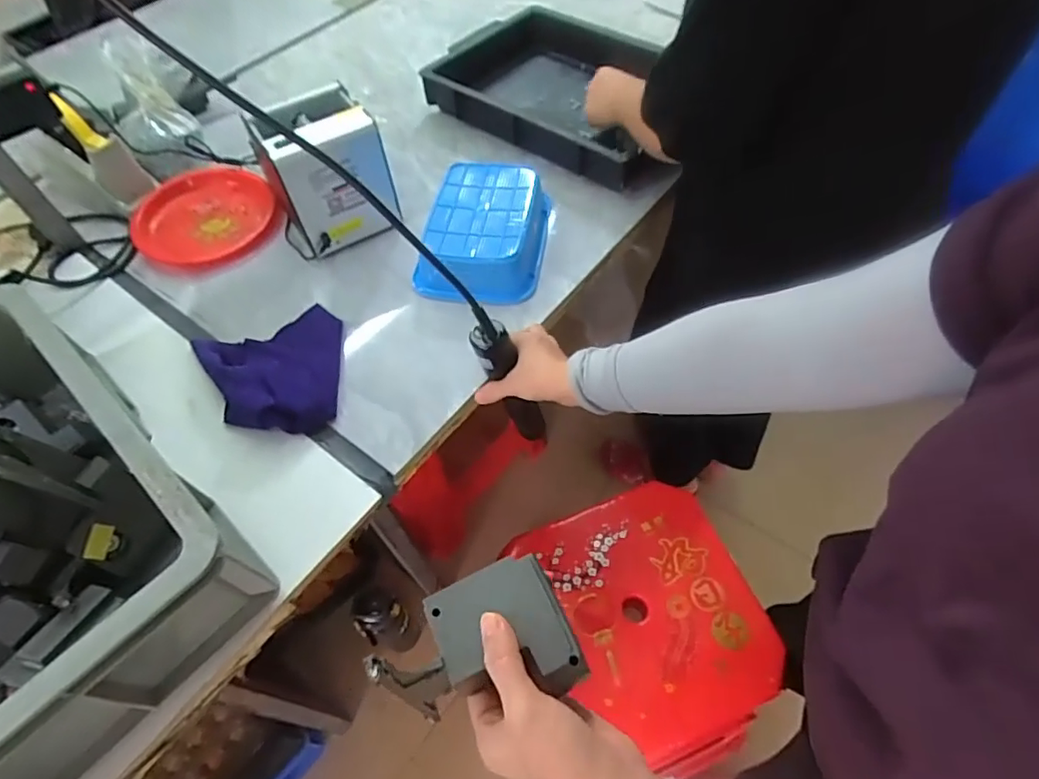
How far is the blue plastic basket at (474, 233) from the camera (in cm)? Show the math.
Edges: (484, 163), (484, 305)
Physical span ~ 17.1 cm
Span in pixels = 305 - 163 = 142 px
Focal length ~ 570 px
Depth = focal length * physical span / span in pixels = 570 * 17.1 / 142 = 68.6 cm
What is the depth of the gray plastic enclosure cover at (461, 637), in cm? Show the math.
Edges: (370, 680), (553, 588)
Physical span ~ 11.5 cm
Span in pixels = sqrt((553 - 370)**2 + (680 - 588)**2) = 205 px
Depth = focal length * physical span / span in pixels = 570 * 11.5 / 205 = 32.0 cm
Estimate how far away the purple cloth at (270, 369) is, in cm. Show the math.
Edges: (190, 343), (343, 343)
Physical span ~ 16.0 cm
Span in pixels = 343 - 190 = 153 px
Depth = focal length * physical span / span in pixels = 570 * 16.0 / 153 = 59.6 cm
